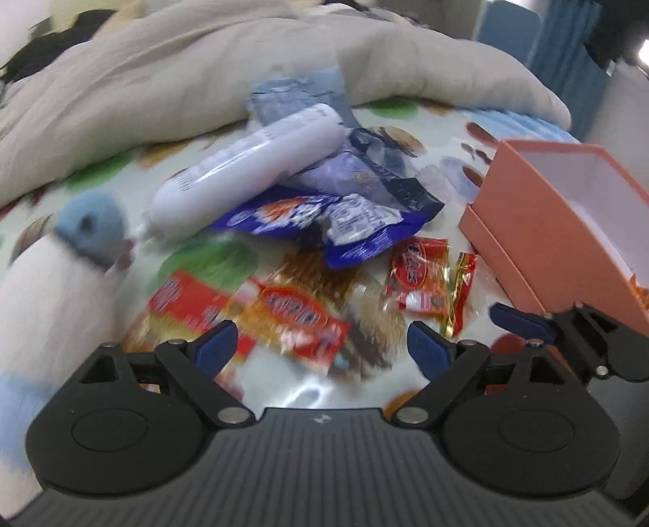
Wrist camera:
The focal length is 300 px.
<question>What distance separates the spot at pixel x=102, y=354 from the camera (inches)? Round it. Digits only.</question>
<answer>3</answer>
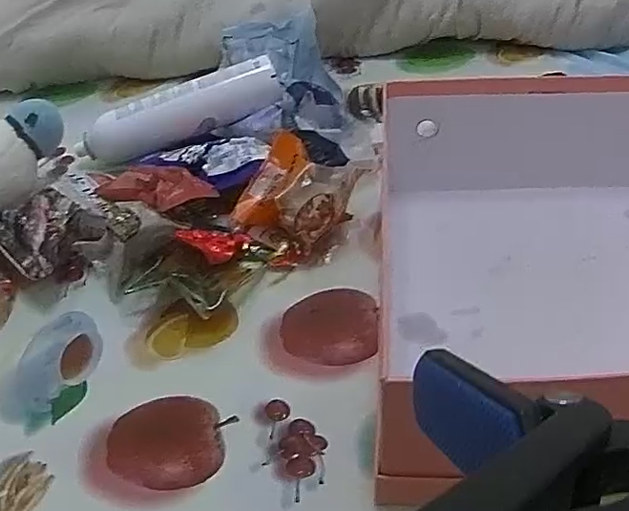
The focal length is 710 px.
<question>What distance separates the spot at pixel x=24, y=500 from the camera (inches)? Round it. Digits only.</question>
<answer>17</answer>
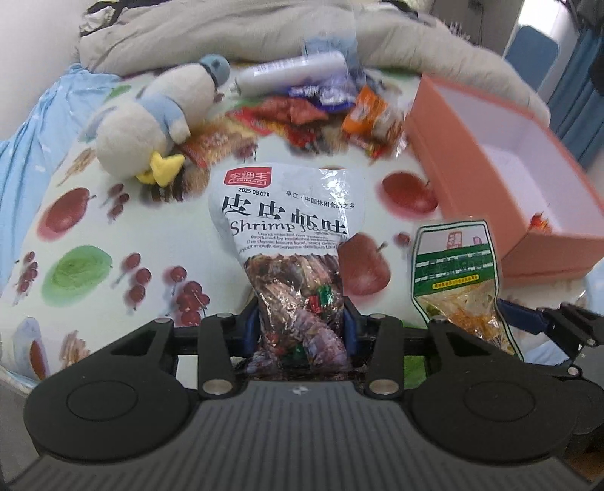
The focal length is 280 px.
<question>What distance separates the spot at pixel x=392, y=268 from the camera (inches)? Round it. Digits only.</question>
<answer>12</answer>
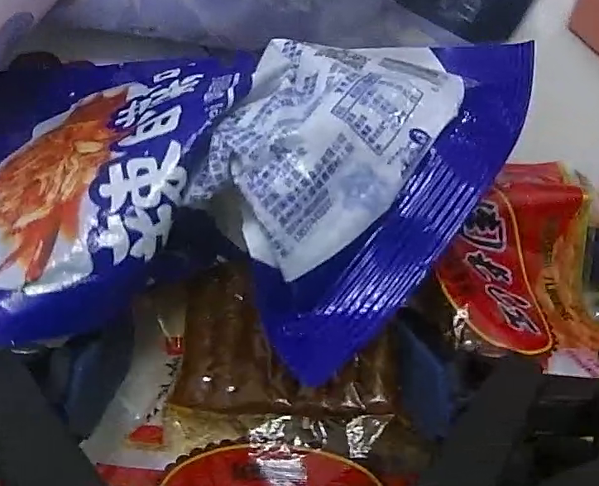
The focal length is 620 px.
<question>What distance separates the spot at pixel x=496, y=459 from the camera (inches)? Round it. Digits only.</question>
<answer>3</answer>
